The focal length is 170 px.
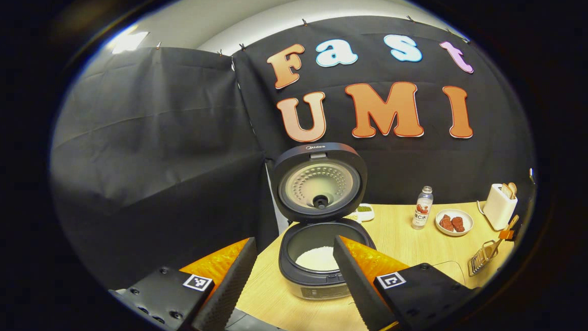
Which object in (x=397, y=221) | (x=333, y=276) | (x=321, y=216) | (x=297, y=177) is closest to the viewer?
(x=333, y=276)

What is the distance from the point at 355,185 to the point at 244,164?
2.577 feet

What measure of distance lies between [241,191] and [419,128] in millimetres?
1063

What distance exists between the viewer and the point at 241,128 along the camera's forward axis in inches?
40.71

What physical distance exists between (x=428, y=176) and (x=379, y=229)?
37.4cm

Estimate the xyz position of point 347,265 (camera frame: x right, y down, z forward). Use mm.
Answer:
(41, 84, 95)

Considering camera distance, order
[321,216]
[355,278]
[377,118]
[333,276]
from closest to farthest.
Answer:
[355,278] → [333,276] → [321,216] → [377,118]

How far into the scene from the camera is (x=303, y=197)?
1.370 feet

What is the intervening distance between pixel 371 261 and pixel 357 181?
0.29 metres

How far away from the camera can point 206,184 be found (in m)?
0.73

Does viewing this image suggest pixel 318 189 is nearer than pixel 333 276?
No

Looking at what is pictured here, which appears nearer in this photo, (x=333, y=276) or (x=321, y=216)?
(x=333, y=276)

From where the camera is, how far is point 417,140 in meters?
0.57

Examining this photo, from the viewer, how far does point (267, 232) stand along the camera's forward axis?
1238 millimetres

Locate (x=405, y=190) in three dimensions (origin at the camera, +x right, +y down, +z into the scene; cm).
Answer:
(56.1, 13.6, 66.9)

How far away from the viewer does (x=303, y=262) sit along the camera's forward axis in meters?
0.38

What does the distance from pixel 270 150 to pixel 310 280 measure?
3.393ft

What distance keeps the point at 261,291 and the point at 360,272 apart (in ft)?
1.54

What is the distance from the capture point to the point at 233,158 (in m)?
0.93

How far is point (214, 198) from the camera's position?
773mm

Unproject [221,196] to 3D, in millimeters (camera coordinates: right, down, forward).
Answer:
(-401, 191, 823)

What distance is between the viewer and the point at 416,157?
59.6cm

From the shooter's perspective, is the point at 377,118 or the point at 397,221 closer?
the point at 397,221
